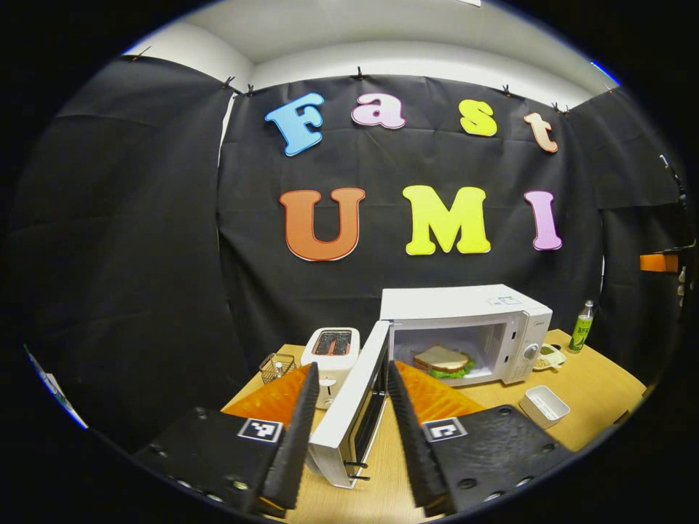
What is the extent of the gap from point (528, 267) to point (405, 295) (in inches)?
23.30

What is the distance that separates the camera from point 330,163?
801mm

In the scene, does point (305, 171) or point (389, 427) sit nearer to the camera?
point (389, 427)

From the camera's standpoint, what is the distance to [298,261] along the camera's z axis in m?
0.82

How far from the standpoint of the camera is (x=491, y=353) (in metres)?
0.47

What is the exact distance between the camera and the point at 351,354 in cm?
45.3

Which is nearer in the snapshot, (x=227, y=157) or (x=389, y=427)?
(x=389, y=427)

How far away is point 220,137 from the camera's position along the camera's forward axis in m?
0.70

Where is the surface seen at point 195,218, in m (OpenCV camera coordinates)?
(-0.531, -0.170, 0.664)

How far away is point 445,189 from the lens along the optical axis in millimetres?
788

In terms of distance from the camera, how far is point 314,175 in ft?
2.64

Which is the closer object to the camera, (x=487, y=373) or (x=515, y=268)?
(x=487, y=373)

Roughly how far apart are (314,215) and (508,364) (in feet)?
2.64

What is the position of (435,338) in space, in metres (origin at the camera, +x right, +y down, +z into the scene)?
(0.259, 0.263, 0.640)

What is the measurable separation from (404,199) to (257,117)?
753 millimetres

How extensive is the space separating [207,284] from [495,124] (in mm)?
1408

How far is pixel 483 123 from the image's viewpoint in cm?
73.2

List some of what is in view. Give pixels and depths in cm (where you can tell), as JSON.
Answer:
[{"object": "sandwich", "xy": [444, 362], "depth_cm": 48.8}, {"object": "open microwave door", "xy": [354, 399], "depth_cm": 21.3}, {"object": "wooden table", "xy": [593, 386]}, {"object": "small wire basket", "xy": [276, 365]}]
